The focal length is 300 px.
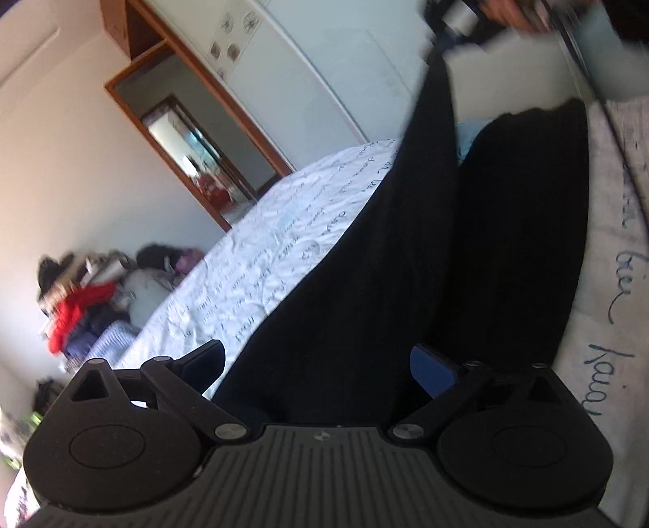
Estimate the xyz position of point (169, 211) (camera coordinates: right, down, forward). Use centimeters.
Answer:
(-128.3, -54.4, 233.5)

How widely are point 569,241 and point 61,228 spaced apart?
9.755ft

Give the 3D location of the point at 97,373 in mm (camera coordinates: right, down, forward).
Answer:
(-74, 32, 78)

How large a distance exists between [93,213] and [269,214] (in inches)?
87.11

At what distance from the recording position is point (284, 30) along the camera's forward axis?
0.77m

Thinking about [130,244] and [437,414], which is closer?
[437,414]

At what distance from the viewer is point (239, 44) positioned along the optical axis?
1.00 meters

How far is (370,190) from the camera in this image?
46.0cm

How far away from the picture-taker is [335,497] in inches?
1.70

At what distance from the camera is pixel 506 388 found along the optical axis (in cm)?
8.1

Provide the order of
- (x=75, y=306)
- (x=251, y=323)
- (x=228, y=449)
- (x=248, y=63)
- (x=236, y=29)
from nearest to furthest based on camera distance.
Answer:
(x=228, y=449) < (x=251, y=323) < (x=236, y=29) < (x=248, y=63) < (x=75, y=306)

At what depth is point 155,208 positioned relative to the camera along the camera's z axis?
7.467 ft

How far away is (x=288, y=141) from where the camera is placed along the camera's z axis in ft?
4.90

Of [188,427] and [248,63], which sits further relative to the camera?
[248,63]

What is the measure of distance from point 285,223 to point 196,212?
2132mm

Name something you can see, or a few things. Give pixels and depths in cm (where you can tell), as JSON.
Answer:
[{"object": "open doorway", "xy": [195, 159]}, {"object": "bed", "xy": [284, 252], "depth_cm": 50.4}, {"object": "pants", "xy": [406, 264]}]

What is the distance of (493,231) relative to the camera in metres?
0.23

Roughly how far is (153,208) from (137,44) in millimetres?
1597
